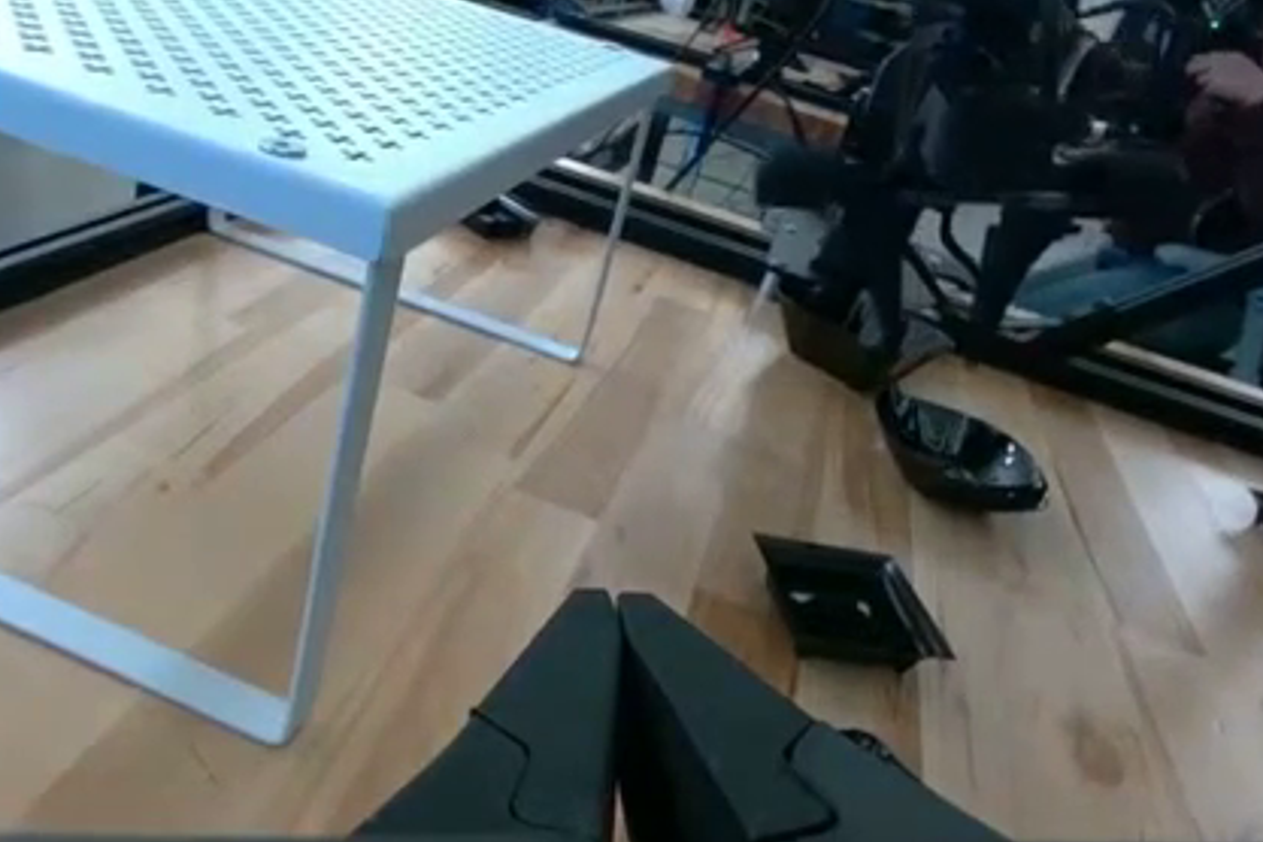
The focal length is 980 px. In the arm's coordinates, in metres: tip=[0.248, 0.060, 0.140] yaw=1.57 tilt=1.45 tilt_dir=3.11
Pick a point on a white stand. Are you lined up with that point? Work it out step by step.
White stand: at (140, 59)
Where the gripper would land if lowered vertically: below the image
Gap right in the image ≈ -0.112 m
Gap up in the image ≈ 0.159 m
Image right, in the arm's axes = (cos(yaw), sin(yaw)) = (cos(1.57), sin(1.57)) = (0.001, 1.000)
Image up, in the arm's axes = (-sin(yaw), cos(yaw)) = (-1.000, 0.001)
Move = gap right * image right + gap up * image up = -0.112 * (0.001, 1.000) + 0.159 * (-1.000, 0.001) = (-0.159, -0.112) m
New position = tip + move = (0.248, 0.060) + (-0.159, -0.112) = (0.089, -0.052) m
Length of the move = sqrt((-0.159)^2 + (-0.112)^2) = 0.194 m
Lined up (within 0.02 m)? 0.194 >= 0.02, so no
